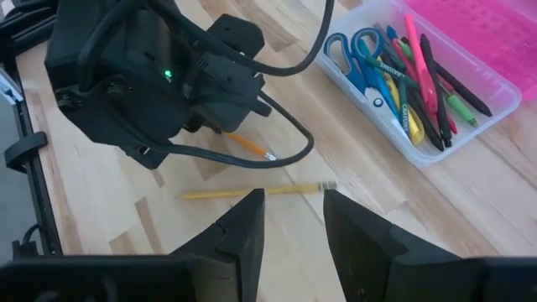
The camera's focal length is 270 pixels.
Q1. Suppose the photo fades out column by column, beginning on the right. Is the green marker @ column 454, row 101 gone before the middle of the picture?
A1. yes

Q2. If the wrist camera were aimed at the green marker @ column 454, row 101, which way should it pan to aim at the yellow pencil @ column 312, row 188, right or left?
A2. left

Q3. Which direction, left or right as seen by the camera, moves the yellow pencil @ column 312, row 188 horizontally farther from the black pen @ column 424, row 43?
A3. left

